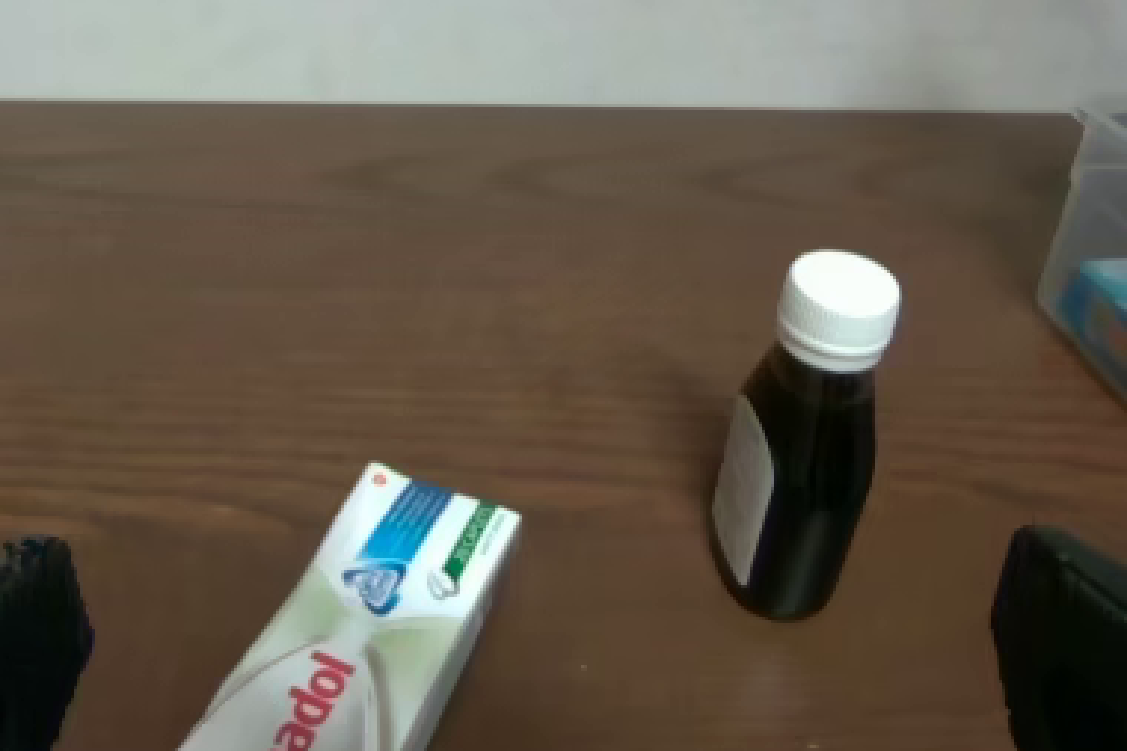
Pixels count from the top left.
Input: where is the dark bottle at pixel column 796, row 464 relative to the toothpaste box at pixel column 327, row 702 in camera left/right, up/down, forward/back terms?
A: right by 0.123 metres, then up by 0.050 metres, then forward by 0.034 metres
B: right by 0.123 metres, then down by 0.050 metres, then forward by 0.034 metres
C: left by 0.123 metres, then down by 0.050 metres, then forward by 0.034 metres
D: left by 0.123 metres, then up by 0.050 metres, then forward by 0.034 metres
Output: A
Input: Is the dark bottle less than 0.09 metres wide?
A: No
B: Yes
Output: B
